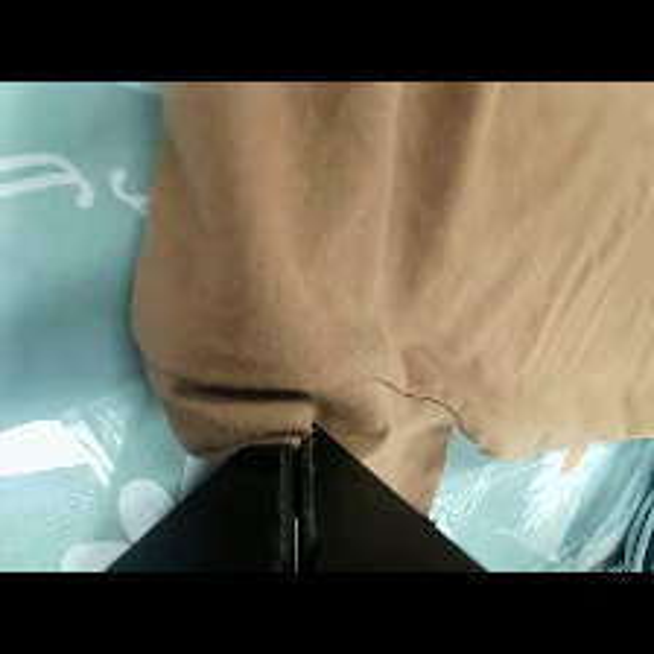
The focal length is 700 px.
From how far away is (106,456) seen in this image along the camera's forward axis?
0.538 feet

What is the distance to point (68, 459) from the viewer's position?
0.156 meters

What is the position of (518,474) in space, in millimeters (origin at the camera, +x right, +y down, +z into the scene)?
(116, 74, 382)

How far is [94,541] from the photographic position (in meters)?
0.173

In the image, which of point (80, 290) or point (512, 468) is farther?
point (512, 468)

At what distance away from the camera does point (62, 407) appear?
0.489ft

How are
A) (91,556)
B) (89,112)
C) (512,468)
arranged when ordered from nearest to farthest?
(89,112), (91,556), (512,468)

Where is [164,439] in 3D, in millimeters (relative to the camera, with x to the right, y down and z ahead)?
(-35, 25, 175)

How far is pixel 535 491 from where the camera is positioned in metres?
0.420

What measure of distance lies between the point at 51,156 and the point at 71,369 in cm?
4.5

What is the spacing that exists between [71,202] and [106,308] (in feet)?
0.081

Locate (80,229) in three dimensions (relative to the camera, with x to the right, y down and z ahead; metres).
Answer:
(-0.043, -0.021, 0.134)

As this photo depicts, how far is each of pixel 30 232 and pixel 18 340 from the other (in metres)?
0.022

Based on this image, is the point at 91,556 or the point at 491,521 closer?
the point at 91,556

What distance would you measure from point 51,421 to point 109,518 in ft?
0.122

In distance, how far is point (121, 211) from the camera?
0.138 metres

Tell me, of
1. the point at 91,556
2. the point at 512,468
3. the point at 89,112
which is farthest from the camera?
the point at 512,468

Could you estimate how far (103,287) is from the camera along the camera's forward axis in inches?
5.65

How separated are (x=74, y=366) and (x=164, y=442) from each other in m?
0.037

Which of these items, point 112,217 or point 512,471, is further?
point 512,471

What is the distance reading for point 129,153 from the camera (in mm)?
134

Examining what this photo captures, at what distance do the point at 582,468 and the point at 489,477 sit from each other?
157mm

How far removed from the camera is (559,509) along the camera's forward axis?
1.567ft
